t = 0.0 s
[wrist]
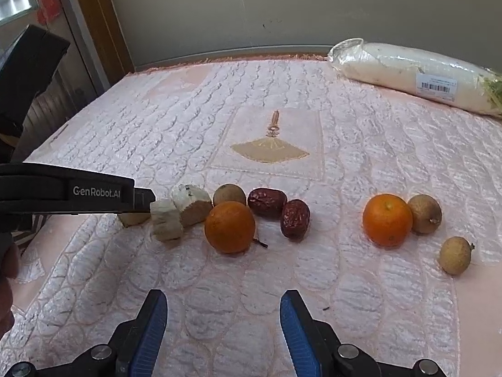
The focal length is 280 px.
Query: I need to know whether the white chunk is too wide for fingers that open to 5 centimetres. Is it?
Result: no
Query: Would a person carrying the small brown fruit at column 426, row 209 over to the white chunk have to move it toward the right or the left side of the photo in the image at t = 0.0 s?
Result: left
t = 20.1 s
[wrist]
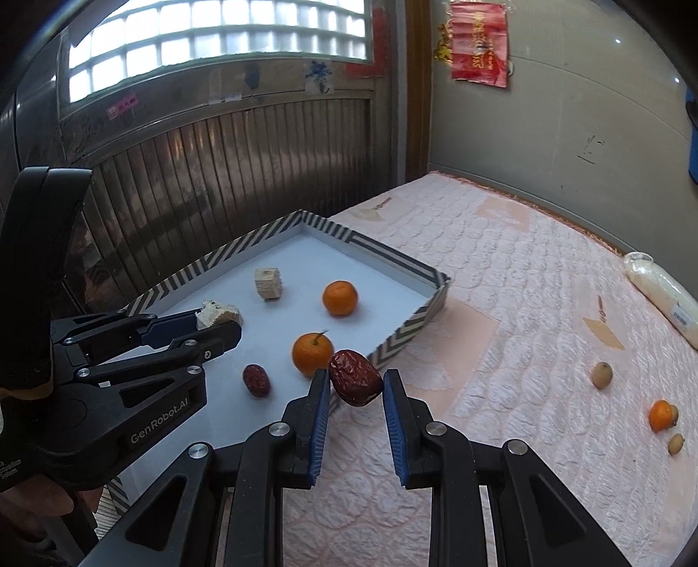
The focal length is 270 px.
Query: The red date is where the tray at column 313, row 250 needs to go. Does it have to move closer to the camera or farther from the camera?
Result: closer
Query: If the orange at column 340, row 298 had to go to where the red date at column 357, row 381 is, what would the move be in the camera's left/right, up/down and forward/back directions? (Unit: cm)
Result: 1.2 centimetres to the right, then 4.1 centimetres down, then 12.1 centimetres back
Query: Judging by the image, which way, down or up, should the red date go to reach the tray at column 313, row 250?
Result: up
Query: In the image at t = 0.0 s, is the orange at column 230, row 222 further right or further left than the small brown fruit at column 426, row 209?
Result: left
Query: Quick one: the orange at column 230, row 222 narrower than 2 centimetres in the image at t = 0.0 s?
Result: no
